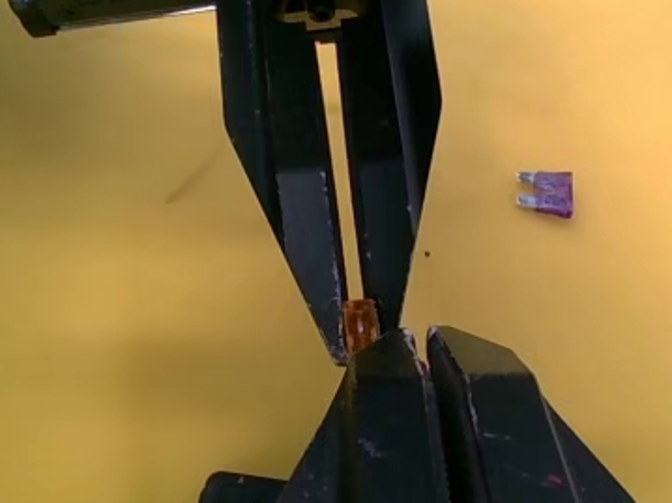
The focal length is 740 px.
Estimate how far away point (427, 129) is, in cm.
12.1
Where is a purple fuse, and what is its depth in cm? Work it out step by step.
Position in the image: (549, 191)
Edge pixels: (517, 194), (571, 194)
Size in the image = 571 - 517 = 54 px
Real size ≈ 1.9 cm
Depth = focal length × real size / size in the image = 740 × 1.9 / 54 = 26.0 cm
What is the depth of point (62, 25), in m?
0.139
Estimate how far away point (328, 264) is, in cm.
11.4
